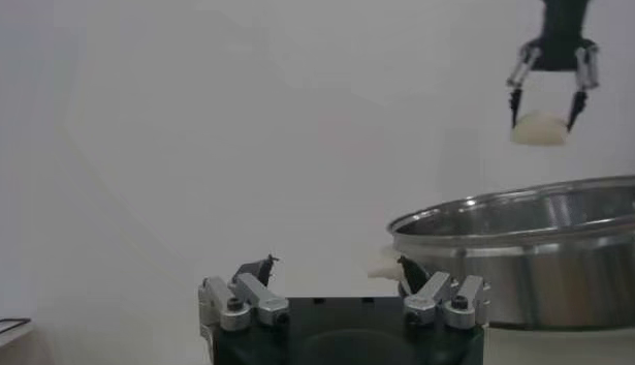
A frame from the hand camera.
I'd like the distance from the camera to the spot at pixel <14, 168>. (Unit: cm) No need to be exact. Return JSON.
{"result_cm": 51}
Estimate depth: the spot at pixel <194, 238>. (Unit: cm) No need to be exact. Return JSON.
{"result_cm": 55}
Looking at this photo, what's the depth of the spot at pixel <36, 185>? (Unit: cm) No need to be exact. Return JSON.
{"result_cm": 52}
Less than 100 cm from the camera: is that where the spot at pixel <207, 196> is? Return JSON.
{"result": true}
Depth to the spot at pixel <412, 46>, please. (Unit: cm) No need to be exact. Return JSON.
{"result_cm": 59}
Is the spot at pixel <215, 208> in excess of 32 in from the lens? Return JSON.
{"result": false}
